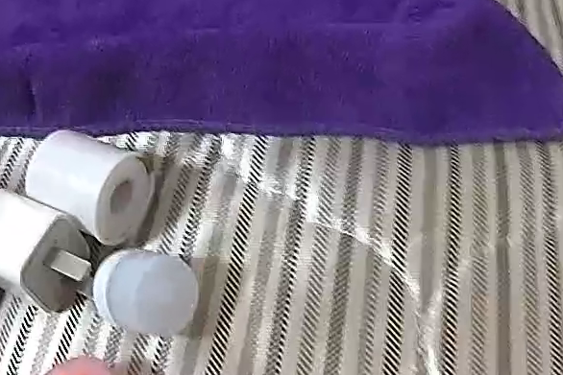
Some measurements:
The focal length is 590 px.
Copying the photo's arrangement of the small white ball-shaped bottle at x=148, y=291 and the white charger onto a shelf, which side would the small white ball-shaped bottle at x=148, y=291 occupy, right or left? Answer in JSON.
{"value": "right"}
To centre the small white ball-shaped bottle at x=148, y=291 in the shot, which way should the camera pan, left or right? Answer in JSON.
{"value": "left"}
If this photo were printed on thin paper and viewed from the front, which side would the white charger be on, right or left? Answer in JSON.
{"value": "left"}
